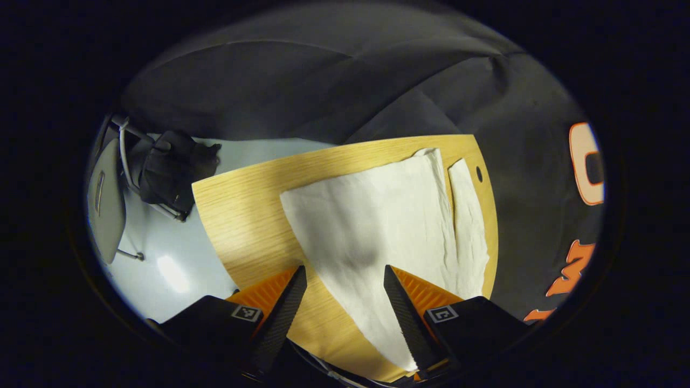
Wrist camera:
Input: Camera distance of the spot at <298, 201>?
[A] 15 centimeters
[B] 8 centimeters
Output: A
Input: Give the depth of the spot at <476, 210> relative to the camera.
[A] 21 centimeters
[B] 35 centimeters
[C] 58 centimeters
Output: B
Input: closest to cam between the spot at <409, 303> and the spot at <321, 99>?
[A] the spot at <321, 99>
[B] the spot at <409, 303>
Output: B
Input: Depth estimate for the spot at <322, 78>, please.
[A] 18 centimeters
[B] 27 centimeters
[C] 39 centimeters
[D] 56 centimeters
Output: C
Input: Please compute the straight-line distance between the spot at <409, 303> and the spot at <321, 99>.
[A] 98 centimeters
[B] 41 centimeters
[C] 63 centimeters
Output: C
